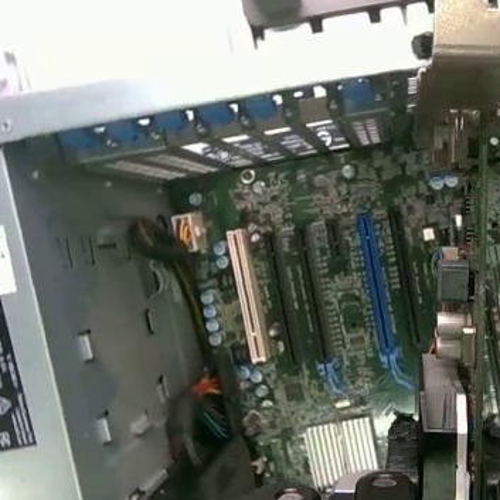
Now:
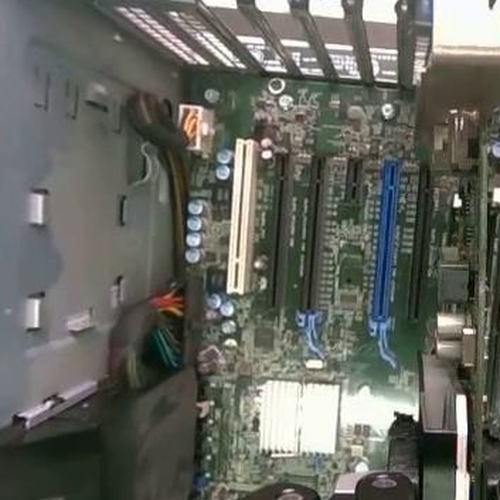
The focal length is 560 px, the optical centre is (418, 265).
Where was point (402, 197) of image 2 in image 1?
[380, 242]
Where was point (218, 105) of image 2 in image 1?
[203, 205]
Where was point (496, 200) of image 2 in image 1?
[459, 225]
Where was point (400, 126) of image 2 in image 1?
[361, 182]
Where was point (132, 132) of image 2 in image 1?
[140, 256]
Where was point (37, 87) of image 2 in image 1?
[61, 252]
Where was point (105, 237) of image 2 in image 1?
[141, 348]
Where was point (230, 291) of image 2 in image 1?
[254, 361]
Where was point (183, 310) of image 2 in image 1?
[220, 388]
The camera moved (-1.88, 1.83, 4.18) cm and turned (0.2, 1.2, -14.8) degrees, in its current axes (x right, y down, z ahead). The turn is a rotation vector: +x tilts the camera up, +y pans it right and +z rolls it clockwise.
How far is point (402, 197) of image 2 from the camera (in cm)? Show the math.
Match in image 1: (380, 242)
Lens distortion: small
Without the rotation = (380, 242) rotated by (-0.2, -1.2, 14.8) degrees = (375, 233)
Parallax in y = 233 - 197 = 36 px
Pixels from centre = 233 - 265 = -32 px
Depth = (focal length * move down - pixels from centre * move ahead) / parallax = (560 * 1.83 - (-32) * 4.18) / 36 = (1024.8 - (-133.76)) / 36 = 1158.56 / 36 = 32.2 cm
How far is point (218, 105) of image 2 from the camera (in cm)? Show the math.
Match in image 1: (203, 205)
Lens distortion: small
Without the rotation = (203, 205) rotated by (-0.2, -1.2, 14.8) degrees = (212, 152)
Parallax in y = 152 - 105 = 47 px
Pixels from centre = 152 - 265 = -113 px
Depth = (focal length * move down - pixels from centre * move ahead) / parallax = (560 * 1.83 - (-113) * 4.18) / 47 = (1024.8 - (-472.34)) / 47 = 1497.14 / 47 = 31.9 cm
